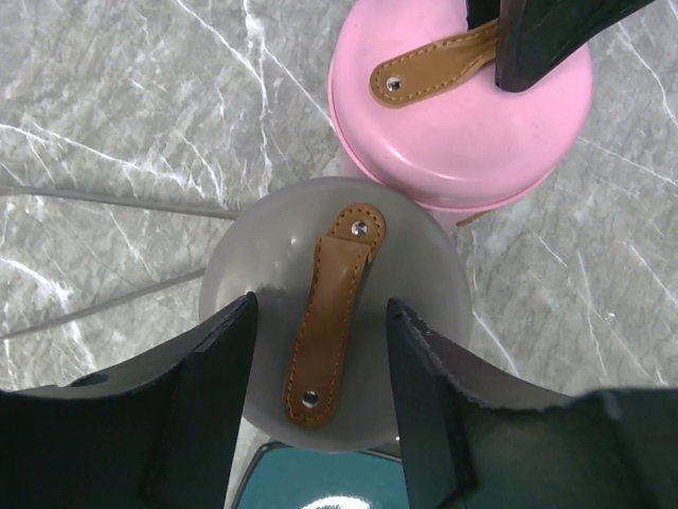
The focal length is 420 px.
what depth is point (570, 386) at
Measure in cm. 30 cm
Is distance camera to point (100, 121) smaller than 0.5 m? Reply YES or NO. YES
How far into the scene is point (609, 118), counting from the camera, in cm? 32 cm
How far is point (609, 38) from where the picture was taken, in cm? 33 cm
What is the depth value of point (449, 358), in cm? 9 cm
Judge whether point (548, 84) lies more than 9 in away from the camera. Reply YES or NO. NO
